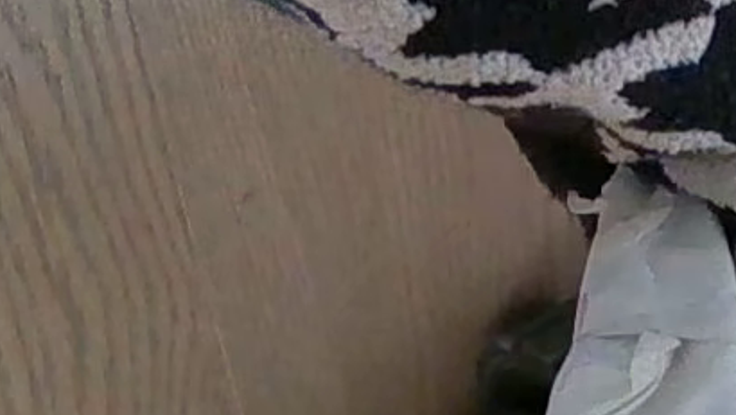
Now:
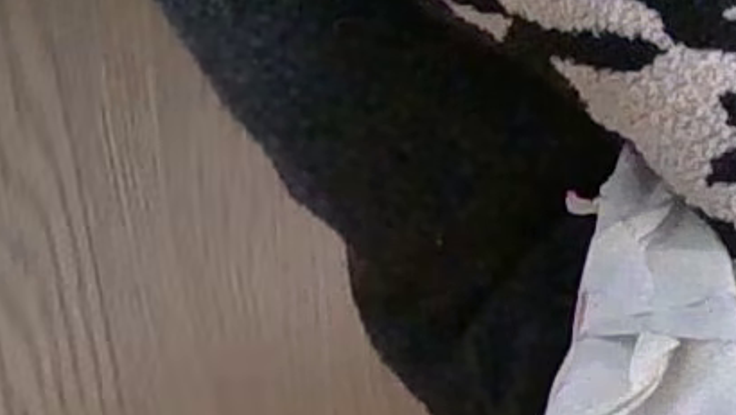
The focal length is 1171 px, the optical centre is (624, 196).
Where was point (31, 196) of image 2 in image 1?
out of view
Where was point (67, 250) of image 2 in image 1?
out of view
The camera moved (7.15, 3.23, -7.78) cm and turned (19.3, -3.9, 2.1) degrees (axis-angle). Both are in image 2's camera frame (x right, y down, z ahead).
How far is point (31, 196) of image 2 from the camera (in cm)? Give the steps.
In image 1: out of view, so can't triangulate
Depth by eye ≈ 41.3 cm
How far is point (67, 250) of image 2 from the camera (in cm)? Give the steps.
In image 1: out of view, so can't triangulate
Depth by eye ≈ 42.6 cm
